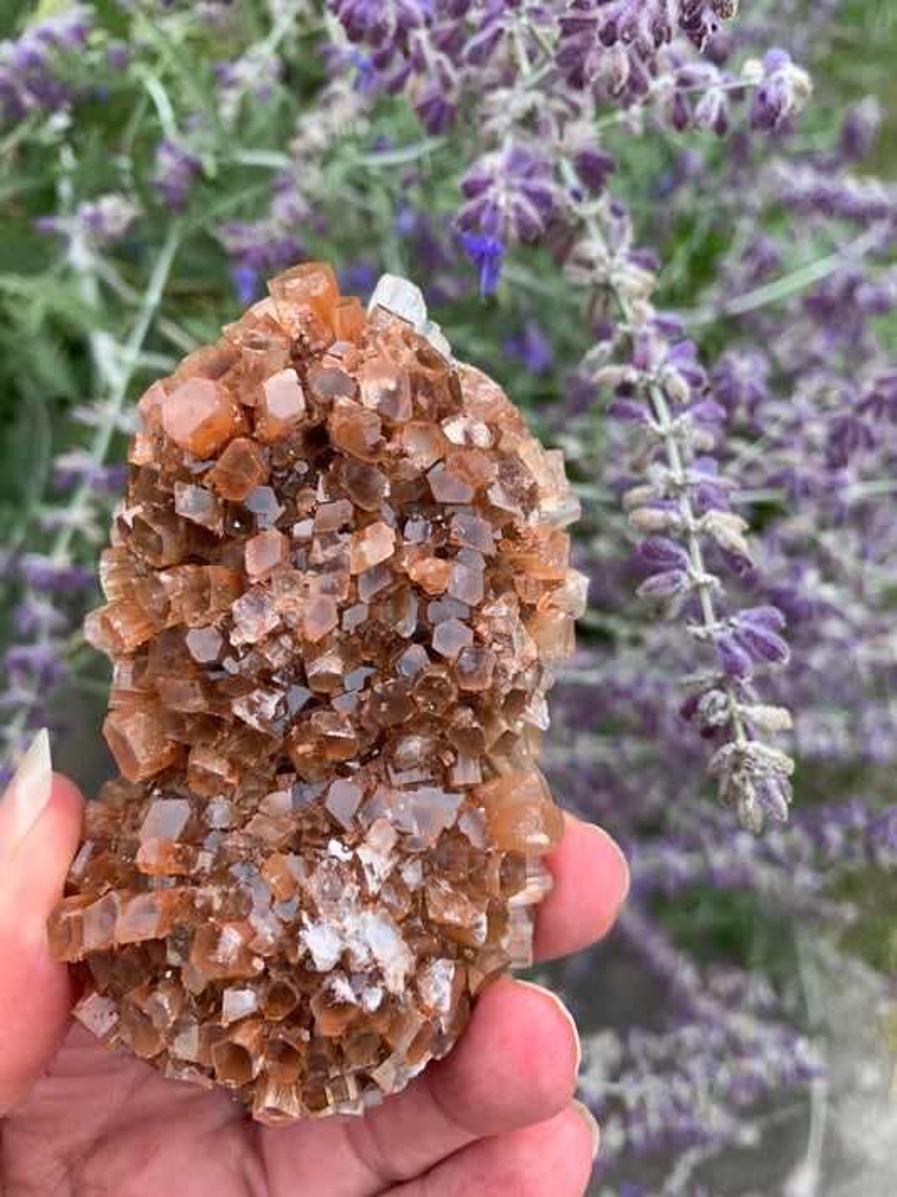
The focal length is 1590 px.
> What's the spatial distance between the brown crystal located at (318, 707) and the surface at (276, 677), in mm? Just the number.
6
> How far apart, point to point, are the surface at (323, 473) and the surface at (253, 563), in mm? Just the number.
15
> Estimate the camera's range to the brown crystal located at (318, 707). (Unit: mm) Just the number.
191
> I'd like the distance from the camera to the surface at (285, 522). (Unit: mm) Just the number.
189
